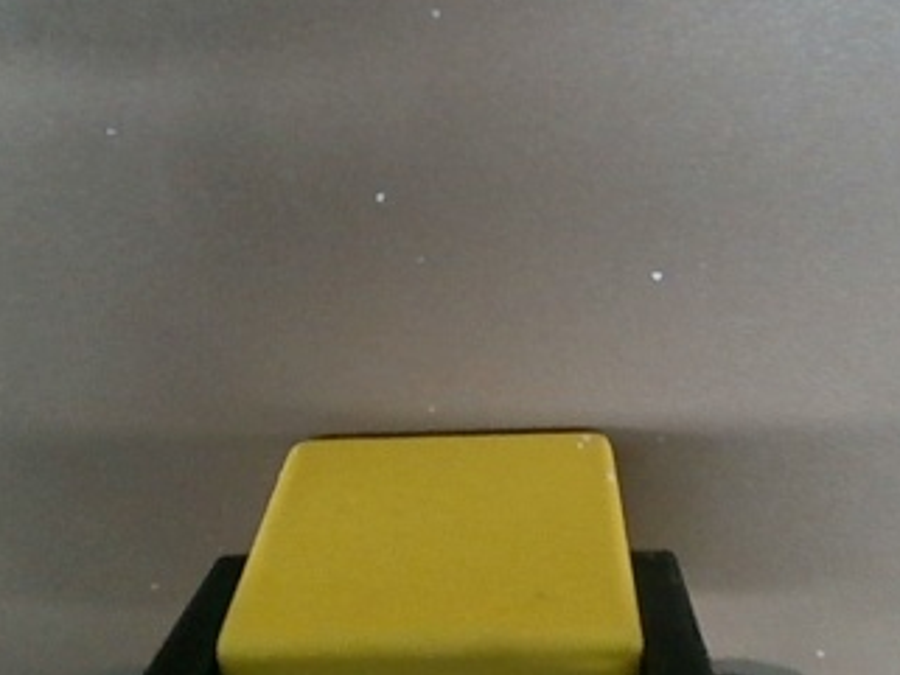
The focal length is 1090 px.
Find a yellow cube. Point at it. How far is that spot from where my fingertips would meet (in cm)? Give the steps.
Where the fingertips would meet: pixel (445, 609), depth ≈ 16.4 cm
Yellow cube: pixel (433, 614), depth ≈ 12.8 cm
Ahead = object depth - fingertip depth = 12.8 - 16.4 = -3.6 cm
Right of the fingertips ≈ 0.1 cm
Down from the fingertips ≈ -1.2 cm
Straight-line distance = sqrt(ahead^2 + right^2 + down^2) = sqrt((-3.6)^2 + 0.1^2 + (-1.2)^2) = 3.8 cm
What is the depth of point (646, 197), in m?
0.158
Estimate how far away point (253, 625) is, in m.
0.127
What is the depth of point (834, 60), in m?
0.153
